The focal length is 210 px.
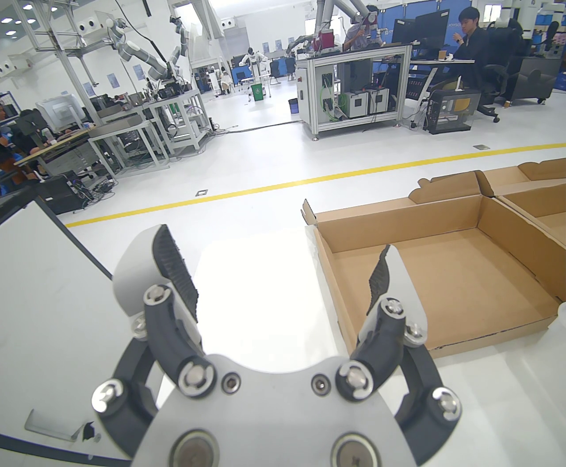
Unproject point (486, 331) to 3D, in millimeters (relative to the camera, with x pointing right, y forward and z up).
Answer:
(269, 250, -121)

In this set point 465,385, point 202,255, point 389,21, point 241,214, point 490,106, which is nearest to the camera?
point 465,385

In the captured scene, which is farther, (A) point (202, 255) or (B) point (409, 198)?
(B) point (409, 198)

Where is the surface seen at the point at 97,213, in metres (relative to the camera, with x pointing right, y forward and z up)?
(-2.047, 2.330, 0.262)

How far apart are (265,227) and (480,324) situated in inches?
56.37

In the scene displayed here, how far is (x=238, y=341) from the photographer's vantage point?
0.307 m

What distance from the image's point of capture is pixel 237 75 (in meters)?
6.561

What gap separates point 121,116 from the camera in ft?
10.537

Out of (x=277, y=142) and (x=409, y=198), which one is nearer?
(x=409, y=198)

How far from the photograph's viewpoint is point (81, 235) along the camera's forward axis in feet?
6.590

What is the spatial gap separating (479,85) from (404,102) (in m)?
0.976

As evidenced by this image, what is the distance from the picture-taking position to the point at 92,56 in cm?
461.9

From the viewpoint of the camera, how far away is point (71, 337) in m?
0.428

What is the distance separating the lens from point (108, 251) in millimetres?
1736

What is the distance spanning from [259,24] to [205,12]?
2874 millimetres

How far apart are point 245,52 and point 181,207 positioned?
6.315 m

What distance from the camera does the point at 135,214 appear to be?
7.015ft

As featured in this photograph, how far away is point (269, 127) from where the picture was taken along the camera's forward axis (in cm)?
380.6

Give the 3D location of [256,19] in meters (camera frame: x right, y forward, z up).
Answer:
(-0.504, 5.200, 5.696)

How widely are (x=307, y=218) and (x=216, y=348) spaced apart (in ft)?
0.925

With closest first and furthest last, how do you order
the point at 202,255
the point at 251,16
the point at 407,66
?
the point at 202,255
the point at 407,66
the point at 251,16

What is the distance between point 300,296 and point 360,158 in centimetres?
228.5
